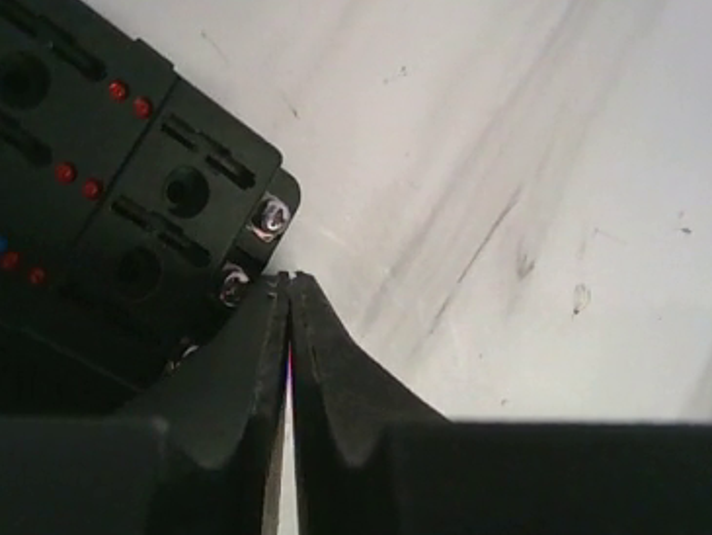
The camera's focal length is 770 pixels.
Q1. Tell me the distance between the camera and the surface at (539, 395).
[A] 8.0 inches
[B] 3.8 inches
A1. A

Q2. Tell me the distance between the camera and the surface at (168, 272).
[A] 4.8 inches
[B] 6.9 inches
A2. A

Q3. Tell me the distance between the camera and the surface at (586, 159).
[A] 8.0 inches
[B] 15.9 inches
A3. A

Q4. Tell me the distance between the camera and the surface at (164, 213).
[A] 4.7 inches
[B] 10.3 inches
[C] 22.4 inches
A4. A

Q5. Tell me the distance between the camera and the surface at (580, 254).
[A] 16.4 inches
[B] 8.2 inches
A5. B

